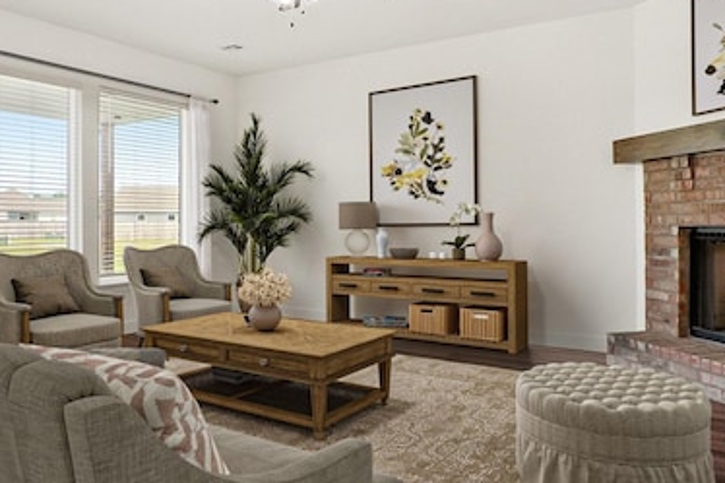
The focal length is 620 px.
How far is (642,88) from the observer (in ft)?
17.4

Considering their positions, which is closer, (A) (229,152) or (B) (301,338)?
(B) (301,338)

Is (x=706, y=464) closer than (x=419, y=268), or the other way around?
(x=706, y=464)

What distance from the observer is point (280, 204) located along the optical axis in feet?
23.1

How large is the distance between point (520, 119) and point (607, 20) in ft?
3.46

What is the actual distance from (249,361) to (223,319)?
0.79 meters

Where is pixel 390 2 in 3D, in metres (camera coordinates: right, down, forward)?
(0.21, -1.93, 4.99)

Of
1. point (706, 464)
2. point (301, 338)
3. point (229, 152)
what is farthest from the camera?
point (229, 152)

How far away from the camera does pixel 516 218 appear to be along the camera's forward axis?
5931 mm

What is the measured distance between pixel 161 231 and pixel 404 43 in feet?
10.5

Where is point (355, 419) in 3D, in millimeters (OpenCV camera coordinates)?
(-53, 989, 3526)

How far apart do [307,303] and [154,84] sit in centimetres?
292

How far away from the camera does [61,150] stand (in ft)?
17.9

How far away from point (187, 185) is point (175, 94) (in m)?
1.00

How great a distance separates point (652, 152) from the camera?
196 inches

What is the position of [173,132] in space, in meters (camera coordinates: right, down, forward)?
(-2.10, -1.20, 6.64)

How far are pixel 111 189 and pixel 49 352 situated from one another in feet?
16.0

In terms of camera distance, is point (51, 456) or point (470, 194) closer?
point (51, 456)

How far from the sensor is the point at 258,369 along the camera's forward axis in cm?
336

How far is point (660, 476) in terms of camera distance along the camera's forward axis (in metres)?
2.52

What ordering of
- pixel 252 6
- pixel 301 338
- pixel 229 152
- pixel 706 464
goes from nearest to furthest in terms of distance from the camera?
pixel 706 464
pixel 301 338
pixel 252 6
pixel 229 152

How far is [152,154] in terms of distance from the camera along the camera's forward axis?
251 inches

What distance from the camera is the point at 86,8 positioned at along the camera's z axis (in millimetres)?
4808
